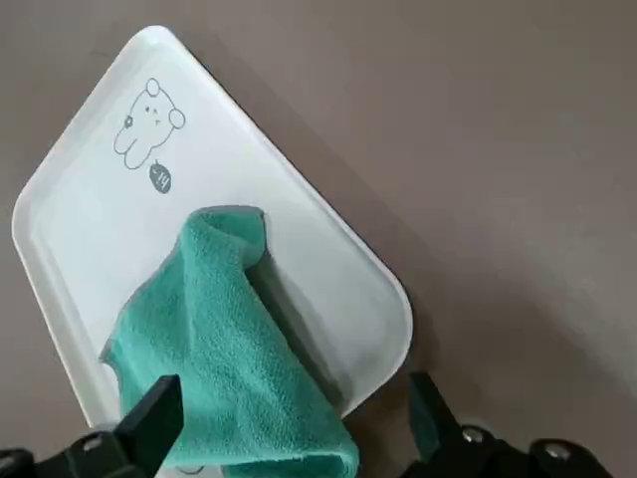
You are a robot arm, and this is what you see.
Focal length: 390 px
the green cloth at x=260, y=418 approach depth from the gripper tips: 11 mm
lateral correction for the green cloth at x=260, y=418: left
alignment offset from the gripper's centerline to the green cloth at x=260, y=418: left 18 mm / down 25 mm
